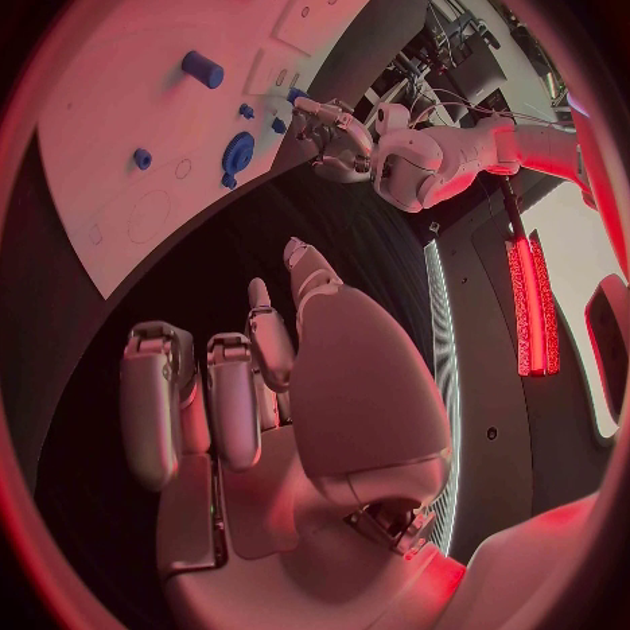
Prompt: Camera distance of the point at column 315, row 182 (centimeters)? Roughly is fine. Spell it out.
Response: one hundred two centimetres

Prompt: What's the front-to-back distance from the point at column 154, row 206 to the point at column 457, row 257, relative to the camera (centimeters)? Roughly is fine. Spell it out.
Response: one hundred fifty-eight centimetres

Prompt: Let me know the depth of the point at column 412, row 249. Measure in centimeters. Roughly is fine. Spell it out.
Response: one hundred ninety-six centimetres

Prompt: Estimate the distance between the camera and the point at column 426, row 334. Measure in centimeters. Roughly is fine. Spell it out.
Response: one hundred forty-five centimetres

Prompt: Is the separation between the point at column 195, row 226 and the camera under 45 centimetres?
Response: yes

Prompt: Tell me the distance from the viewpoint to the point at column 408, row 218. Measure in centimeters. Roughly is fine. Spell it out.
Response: two hundred twenty-three centimetres

